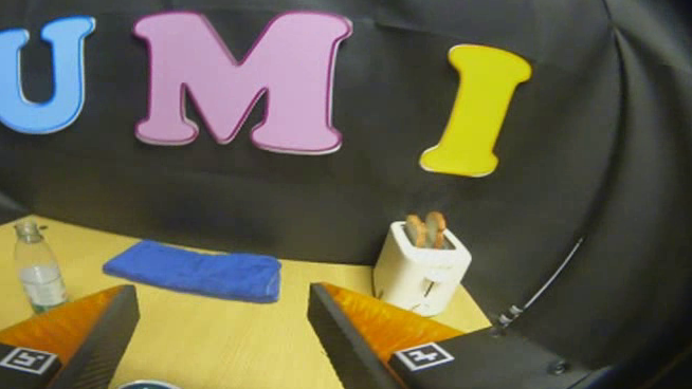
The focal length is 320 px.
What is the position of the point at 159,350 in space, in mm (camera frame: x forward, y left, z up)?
(359, 246, -272)

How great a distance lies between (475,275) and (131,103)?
878 millimetres

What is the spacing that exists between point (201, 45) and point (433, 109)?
0.41 m

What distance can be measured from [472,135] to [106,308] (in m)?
0.62

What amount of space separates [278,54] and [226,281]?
1.576 ft

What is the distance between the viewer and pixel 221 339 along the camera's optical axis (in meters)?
0.43

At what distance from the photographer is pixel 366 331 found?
0.11 m

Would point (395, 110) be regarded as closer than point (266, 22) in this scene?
No

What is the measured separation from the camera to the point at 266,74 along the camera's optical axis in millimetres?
464

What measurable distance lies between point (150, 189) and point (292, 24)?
441 millimetres

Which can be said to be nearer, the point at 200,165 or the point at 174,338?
the point at 174,338

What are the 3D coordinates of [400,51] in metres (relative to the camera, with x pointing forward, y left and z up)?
(0.490, -0.118, 0.265)

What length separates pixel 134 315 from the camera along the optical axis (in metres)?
0.12

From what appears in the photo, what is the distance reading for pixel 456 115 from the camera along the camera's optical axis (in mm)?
549

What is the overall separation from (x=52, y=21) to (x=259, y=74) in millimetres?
467

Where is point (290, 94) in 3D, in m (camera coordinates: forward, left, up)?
(0.485, 0.080, 0.180)

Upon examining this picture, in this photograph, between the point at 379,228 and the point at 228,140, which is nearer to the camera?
the point at 228,140

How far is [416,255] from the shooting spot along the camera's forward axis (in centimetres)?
52.6

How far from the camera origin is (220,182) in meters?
0.55

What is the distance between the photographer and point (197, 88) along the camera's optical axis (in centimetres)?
45.5

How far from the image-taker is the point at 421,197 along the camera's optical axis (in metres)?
0.61
